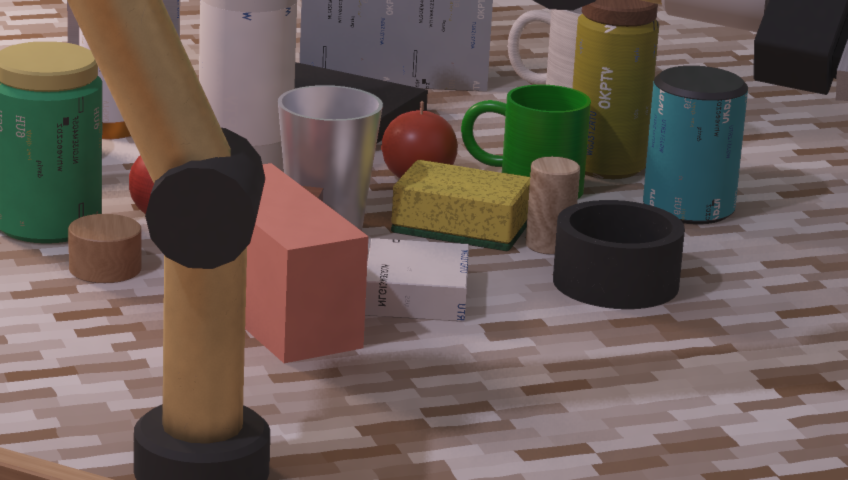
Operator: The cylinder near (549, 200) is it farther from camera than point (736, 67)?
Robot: no
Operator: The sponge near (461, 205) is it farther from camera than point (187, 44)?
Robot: no
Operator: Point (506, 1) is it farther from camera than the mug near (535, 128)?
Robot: yes
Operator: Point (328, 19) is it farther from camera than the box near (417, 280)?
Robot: yes
